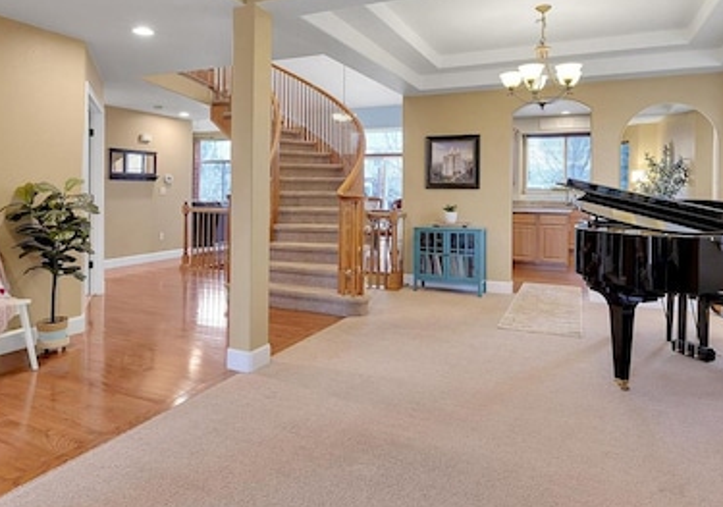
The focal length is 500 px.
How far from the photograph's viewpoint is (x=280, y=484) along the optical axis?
2091 mm

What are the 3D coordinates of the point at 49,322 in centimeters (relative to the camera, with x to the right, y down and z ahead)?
(-229, 49, 353)

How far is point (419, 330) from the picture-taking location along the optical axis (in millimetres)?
4457

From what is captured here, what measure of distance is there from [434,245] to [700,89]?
3242mm

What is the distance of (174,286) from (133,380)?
3.17 metres

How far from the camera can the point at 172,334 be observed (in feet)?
13.6

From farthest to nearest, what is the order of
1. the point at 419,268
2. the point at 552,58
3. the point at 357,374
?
the point at 419,268 → the point at 552,58 → the point at 357,374

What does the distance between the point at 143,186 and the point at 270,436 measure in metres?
6.47

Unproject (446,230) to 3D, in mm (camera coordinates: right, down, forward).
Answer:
(1015, -321, 6209)

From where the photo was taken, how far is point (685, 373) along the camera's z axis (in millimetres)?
3574

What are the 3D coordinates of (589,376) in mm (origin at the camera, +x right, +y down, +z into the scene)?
(1461, 777, 3449)

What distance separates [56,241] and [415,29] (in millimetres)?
3769

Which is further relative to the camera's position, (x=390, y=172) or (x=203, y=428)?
(x=390, y=172)

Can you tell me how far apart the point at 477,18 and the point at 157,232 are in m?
6.14

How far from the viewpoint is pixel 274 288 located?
17.2 ft

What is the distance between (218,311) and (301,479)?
3.06 meters

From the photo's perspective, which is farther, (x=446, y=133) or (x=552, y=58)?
(x=446, y=133)

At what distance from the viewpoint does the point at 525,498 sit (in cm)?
208

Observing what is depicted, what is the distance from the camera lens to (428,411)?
2.84m

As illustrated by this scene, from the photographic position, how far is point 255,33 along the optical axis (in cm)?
310

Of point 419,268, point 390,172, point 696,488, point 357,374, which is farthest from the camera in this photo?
point 390,172

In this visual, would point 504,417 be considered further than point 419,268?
No

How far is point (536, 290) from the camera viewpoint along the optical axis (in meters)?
6.40
